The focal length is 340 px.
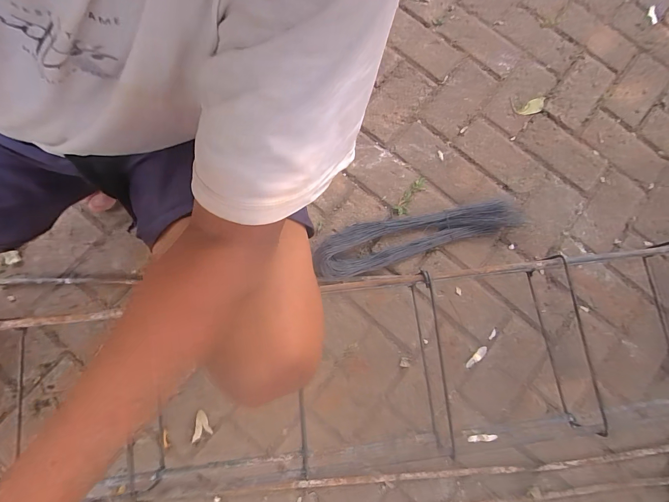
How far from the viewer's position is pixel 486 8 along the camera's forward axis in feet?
2.541

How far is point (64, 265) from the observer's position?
658 mm

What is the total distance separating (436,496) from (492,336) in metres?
0.313

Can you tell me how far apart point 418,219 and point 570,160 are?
0.346 meters

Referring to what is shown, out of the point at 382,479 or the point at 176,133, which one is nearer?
the point at 176,133

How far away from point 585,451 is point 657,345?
0.239 metres

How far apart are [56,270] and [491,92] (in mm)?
972

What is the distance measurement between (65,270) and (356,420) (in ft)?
2.081

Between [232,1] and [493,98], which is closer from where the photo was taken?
[232,1]

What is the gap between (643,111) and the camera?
700mm

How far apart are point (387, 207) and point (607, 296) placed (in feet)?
1.517

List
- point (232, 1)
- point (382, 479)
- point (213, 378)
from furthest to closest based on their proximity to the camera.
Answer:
point (382, 479)
point (213, 378)
point (232, 1)

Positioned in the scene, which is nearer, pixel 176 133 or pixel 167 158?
pixel 176 133

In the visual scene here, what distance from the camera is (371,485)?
61.1 centimetres

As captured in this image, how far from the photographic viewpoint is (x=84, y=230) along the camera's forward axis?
67.8 centimetres

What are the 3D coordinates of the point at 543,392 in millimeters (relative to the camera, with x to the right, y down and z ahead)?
(404, 273, 649)

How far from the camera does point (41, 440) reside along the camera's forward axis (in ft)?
0.669

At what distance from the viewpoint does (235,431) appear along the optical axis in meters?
0.629

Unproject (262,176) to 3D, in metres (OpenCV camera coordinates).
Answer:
(-0.047, -0.049, 0.219)

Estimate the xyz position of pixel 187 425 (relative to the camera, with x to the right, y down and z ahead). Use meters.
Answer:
(-0.273, 0.323, 0.621)

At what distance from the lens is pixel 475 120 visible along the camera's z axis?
0.741m

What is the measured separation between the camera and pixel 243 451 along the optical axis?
0.622 m

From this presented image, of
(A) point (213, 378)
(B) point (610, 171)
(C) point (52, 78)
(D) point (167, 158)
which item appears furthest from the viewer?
(B) point (610, 171)
